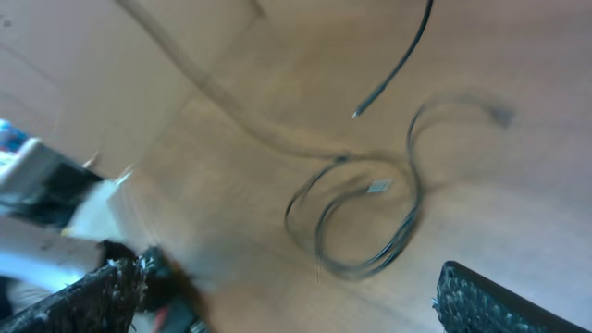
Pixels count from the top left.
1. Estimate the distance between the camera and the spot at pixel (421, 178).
0.411 metres
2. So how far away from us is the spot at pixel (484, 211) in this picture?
0.346 metres
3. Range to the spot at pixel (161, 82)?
0.947 metres
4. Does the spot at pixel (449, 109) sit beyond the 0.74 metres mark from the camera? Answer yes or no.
no
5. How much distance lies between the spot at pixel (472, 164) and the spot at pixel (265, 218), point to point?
0.326 metres
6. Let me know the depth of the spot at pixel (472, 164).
0.385 metres
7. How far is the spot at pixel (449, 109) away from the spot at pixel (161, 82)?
0.839 metres
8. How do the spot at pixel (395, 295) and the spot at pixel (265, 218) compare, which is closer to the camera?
the spot at pixel (395, 295)
